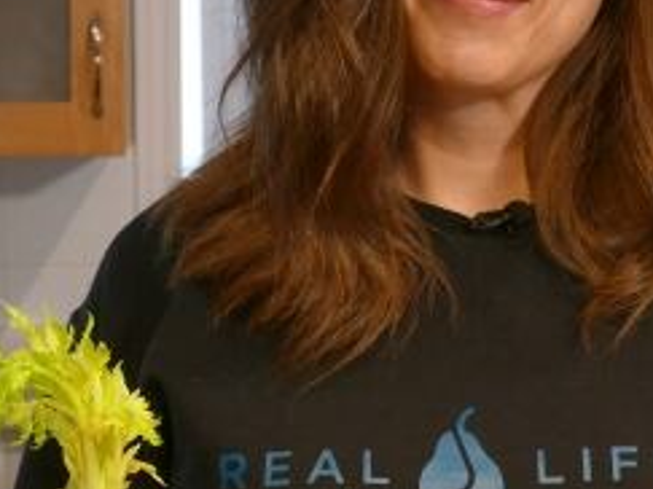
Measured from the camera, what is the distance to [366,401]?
1.27 metres

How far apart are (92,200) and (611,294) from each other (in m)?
1.28

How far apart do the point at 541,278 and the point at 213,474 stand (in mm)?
279

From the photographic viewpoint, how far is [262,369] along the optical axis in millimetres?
1289

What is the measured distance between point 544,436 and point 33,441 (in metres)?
0.35

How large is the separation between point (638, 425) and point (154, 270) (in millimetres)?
373

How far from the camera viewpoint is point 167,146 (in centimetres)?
248

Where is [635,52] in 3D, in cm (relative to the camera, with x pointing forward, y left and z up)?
(139, -24, 15)

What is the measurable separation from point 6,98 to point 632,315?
1098 mm

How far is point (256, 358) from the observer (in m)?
1.29

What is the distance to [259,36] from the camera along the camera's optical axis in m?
1.40

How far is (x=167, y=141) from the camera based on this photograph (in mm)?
2475

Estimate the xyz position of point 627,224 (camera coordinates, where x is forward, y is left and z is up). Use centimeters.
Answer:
(134, -23, 1)

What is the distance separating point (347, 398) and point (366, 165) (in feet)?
0.60

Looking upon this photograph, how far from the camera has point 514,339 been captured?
1297mm

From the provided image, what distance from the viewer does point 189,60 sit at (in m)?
2.50

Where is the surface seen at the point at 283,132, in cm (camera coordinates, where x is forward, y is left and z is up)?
(136, 3, 8)

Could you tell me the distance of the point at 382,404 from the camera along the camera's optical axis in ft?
4.15
